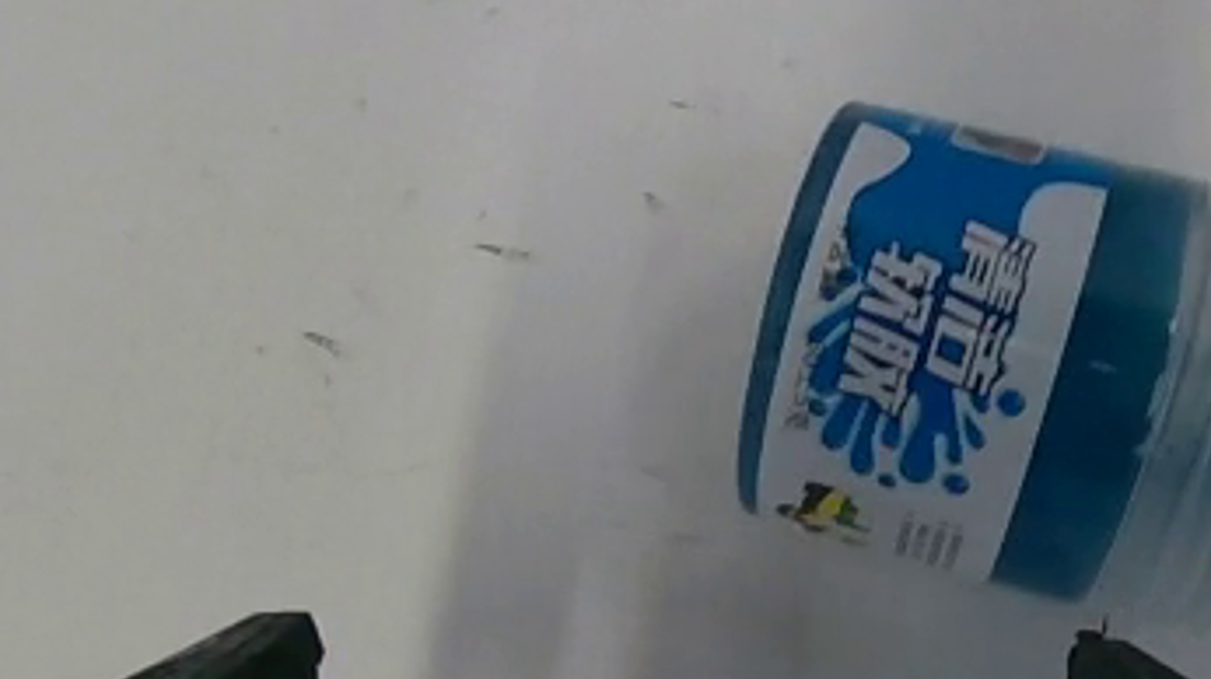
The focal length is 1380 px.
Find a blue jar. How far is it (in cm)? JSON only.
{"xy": [1037, 362], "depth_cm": 17.2}
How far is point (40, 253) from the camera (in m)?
0.260
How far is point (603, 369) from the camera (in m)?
0.244
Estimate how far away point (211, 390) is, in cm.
25.0
